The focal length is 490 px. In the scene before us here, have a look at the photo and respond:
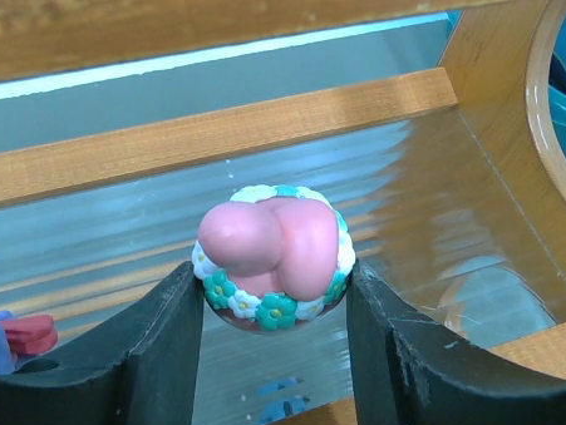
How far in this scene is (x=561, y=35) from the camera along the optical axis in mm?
456

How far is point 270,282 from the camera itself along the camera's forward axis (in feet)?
0.384

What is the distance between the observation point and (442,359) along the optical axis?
0.077m

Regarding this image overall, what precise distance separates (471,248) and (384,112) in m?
0.069

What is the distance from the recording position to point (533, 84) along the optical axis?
0.610 feet

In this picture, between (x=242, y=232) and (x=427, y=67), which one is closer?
(x=242, y=232)

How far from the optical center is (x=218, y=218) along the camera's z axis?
0.102 m

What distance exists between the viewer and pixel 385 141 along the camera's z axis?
217mm

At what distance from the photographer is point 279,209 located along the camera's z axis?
0.385 ft

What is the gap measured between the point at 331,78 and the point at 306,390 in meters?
0.277

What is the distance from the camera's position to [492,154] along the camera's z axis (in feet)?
0.697

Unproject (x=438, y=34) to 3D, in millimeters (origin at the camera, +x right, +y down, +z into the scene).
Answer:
(155, -178, 491)

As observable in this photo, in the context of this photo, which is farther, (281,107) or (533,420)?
(281,107)

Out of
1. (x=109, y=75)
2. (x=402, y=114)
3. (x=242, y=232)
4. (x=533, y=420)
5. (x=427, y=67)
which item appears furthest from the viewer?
(x=427, y=67)

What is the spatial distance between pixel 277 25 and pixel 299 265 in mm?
73

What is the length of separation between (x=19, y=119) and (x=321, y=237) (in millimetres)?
364

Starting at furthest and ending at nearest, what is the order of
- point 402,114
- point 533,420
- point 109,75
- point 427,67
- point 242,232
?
point 427,67 > point 109,75 > point 402,114 > point 242,232 > point 533,420

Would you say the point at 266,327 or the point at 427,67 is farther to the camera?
the point at 427,67

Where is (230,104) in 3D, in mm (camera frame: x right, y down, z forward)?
(-45, -92, 418)

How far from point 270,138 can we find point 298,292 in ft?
0.335

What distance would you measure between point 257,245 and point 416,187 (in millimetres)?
123

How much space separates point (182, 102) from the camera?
0.415 m

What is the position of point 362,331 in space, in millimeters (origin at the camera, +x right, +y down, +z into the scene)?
(15, 22, 92)
